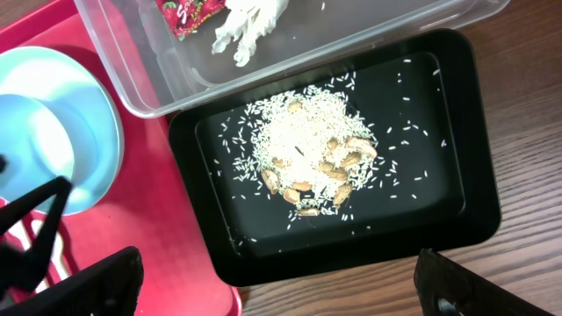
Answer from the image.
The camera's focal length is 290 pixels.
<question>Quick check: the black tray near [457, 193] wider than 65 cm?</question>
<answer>no</answer>
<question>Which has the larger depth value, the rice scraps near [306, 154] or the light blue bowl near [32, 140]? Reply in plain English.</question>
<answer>Measured from the camera, the farther of the rice scraps near [306, 154] and the light blue bowl near [32, 140] is the light blue bowl.</answer>
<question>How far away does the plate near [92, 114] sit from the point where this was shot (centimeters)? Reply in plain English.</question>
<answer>The plate near [92, 114] sits 30.2 cm from the camera.</answer>
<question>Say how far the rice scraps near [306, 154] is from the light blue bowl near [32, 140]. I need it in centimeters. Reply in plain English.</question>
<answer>The estimated distance from the light blue bowl near [32, 140] to the rice scraps near [306, 154] is 31.9 cm.</answer>
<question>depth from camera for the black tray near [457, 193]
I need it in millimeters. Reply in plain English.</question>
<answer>The estimated depth of the black tray near [457, 193] from the camera is 276 mm.</answer>
